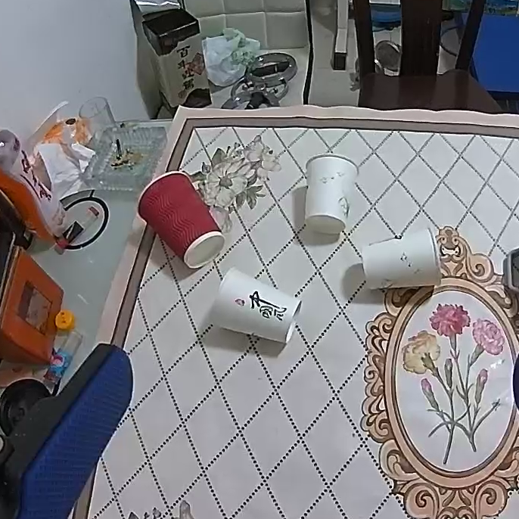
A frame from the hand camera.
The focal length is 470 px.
With x increasing toward the image's left edge, which of the red ribbed paper cup seen at 171,208 or the plain white paper cup seen at 250,307 has the smaller x?
the plain white paper cup

If the image were wrongly displayed as its mirror image, which way would one look from the red ribbed paper cup seen at 171,208 to find the plain white paper cup seen at 250,307, right or left?
left

Discarding the one that sits higher in the picture, which of the plain white paper cup seen at 250,307 or the red ribbed paper cup seen at 171,208 is kept?
the plain white paper cup

Counting pixel rows from the top of the image, which of the plain white paper cup seen at 250,307 or the red ribbed paper cup seen at 171,208 has the lower row index?
the red ribbed paper cup

